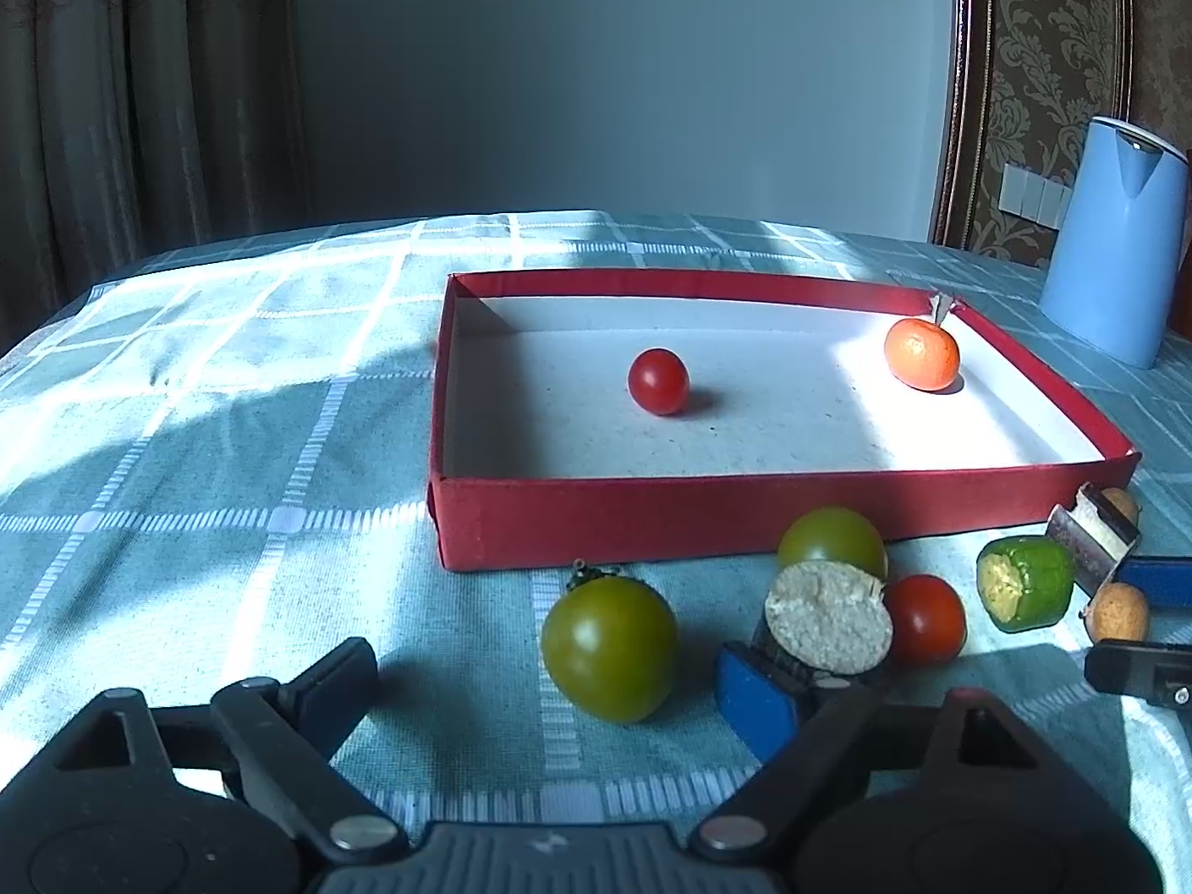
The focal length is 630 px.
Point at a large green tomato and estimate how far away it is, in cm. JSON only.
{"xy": [611, 636], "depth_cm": 13.8}
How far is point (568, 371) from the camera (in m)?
0.297
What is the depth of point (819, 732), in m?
0.082
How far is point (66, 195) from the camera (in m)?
0.566
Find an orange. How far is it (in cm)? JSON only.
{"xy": [921, 350], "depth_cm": 28.7}
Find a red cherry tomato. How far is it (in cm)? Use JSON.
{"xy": [658, 381], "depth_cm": 25.3}
